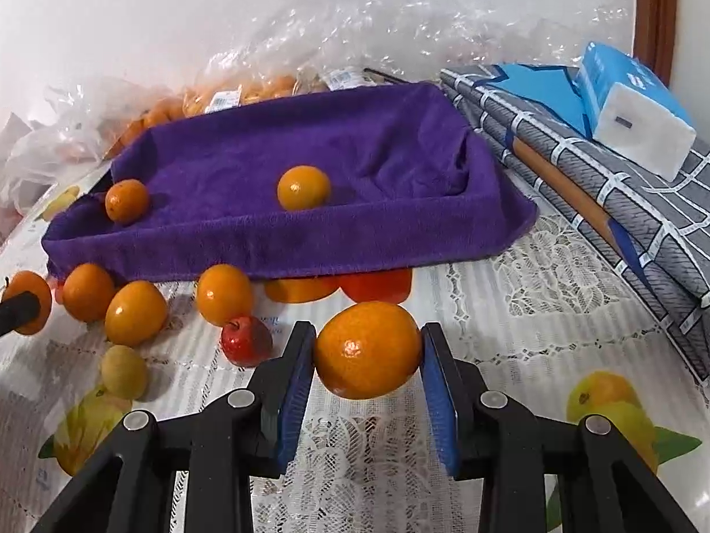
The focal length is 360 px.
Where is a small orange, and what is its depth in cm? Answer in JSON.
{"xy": [368, 350], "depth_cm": 10.2}
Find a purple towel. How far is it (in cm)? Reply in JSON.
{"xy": [202, 200], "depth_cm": 26.5}
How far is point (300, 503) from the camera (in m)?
0.105
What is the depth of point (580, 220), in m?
0.191
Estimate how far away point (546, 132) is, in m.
0.202
